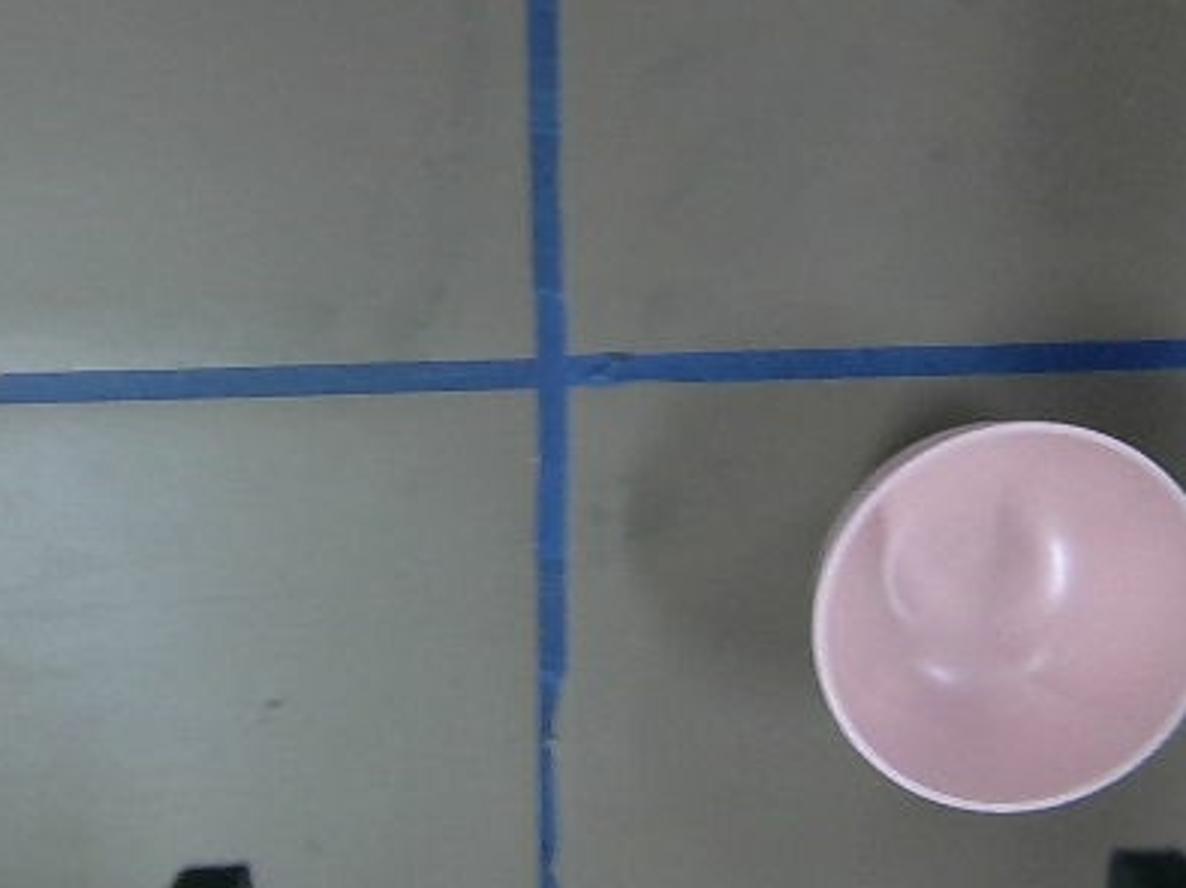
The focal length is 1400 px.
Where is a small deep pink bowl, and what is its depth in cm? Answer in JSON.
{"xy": [1015, 630], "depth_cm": 45.9}
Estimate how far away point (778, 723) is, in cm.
47.0
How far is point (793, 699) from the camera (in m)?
0.469
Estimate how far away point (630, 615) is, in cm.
46.1
